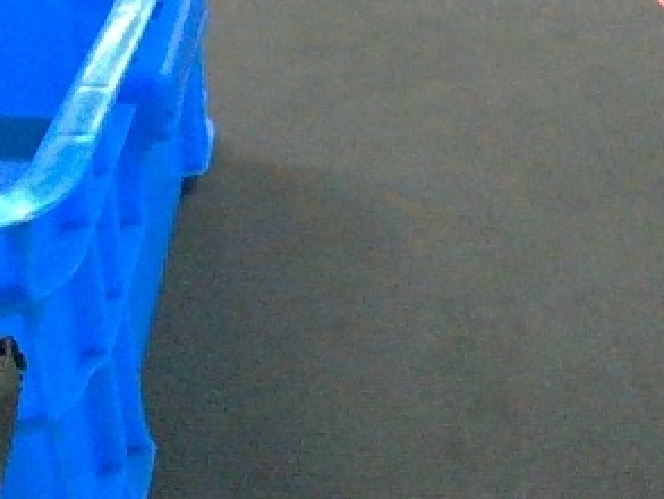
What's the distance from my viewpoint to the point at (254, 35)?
70.6 cm
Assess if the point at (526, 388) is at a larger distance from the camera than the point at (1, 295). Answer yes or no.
yes
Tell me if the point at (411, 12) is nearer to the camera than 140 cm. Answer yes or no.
yes
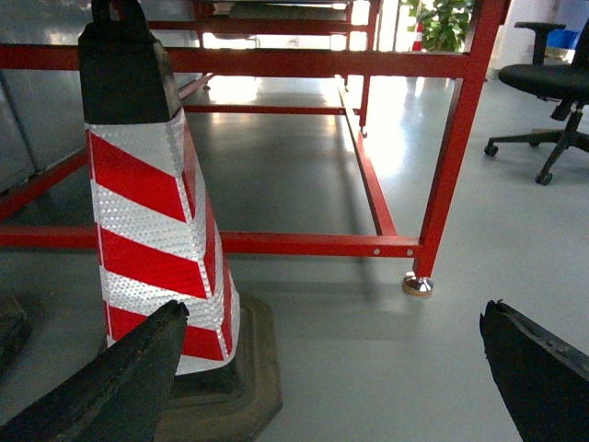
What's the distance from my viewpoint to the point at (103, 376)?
7.1 cm
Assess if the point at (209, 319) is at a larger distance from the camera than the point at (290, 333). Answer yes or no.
no
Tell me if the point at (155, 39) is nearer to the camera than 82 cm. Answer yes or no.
yes
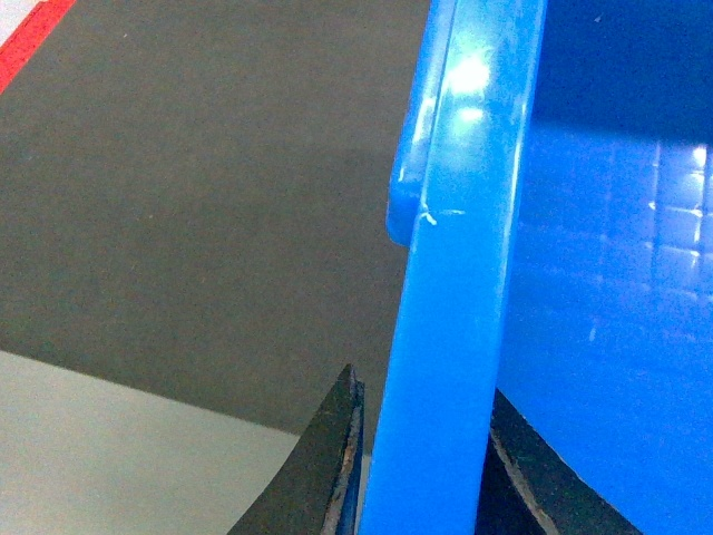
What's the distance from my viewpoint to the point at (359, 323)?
34.0 cm
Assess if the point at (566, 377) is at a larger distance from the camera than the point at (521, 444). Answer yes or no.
yes
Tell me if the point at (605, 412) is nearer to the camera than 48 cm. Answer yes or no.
yes
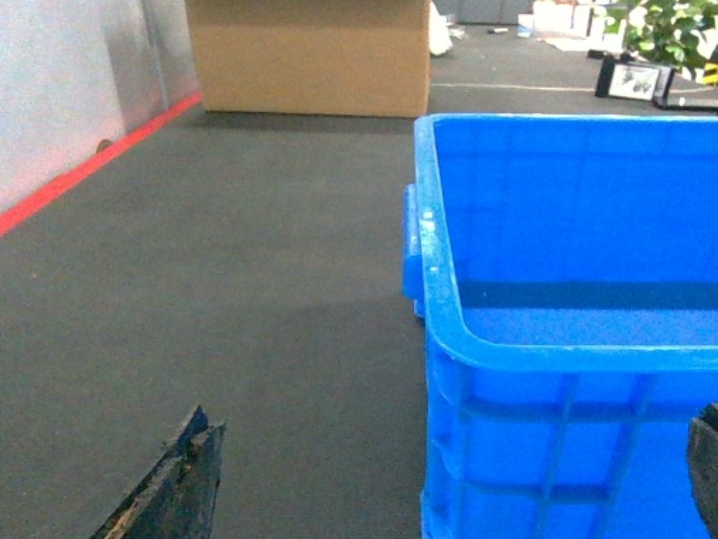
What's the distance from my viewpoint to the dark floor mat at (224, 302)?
55.7 cm
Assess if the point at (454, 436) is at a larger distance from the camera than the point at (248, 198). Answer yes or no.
no
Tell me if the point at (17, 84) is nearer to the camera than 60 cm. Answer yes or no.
no
